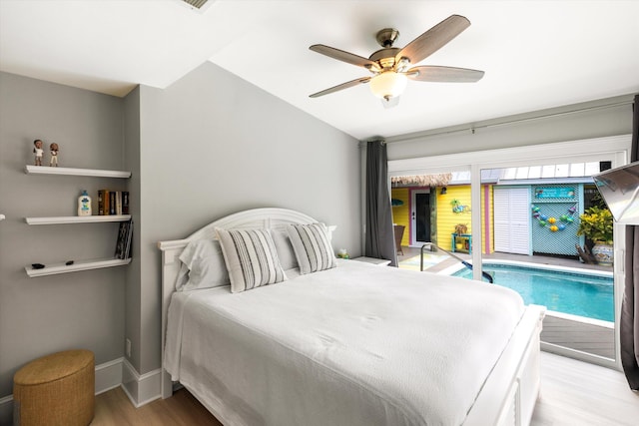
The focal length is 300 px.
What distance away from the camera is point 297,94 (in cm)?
309

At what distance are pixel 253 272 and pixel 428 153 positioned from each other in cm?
265

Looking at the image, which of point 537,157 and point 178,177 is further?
point 537,157

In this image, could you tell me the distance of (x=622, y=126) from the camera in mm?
2467

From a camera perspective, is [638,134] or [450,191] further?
[450,191]

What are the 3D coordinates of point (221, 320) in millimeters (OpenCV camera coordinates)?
(-564, 618, 1694)

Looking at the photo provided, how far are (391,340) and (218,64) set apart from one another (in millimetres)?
2601

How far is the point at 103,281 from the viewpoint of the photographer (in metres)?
2.27

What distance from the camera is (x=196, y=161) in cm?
248

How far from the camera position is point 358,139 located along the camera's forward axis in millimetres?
4309

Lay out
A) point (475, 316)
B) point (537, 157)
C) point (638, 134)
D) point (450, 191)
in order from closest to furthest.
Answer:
point (475, 316) → point (638, 134) → point (537, 157) → point (450, 191)

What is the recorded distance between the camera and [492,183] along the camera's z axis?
3316 mm

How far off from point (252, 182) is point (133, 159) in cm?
102

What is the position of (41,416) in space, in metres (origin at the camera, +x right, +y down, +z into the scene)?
(-1.59, 1.17, 1.70)

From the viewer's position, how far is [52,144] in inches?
78.2

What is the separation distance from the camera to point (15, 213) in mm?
1905

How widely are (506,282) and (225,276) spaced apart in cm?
303

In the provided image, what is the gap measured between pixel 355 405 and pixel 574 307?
308 centimetres

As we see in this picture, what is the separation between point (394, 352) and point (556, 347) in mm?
2584

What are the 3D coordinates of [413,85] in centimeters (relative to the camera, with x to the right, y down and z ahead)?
(86, -117, 271)

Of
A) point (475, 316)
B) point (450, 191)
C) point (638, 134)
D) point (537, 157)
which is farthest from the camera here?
point (450, 191)

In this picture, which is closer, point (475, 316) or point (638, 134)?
point (475, 316)

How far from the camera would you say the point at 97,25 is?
62.1 inches
